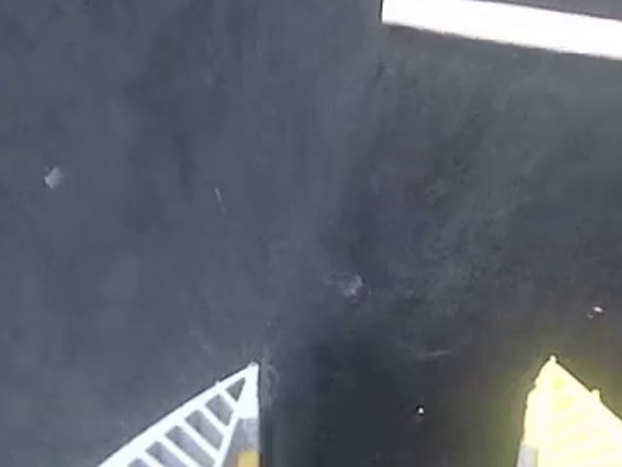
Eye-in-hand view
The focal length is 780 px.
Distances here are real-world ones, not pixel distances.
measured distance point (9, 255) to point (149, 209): 22 mm
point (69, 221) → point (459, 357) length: 62 mm
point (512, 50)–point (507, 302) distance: 37 mm
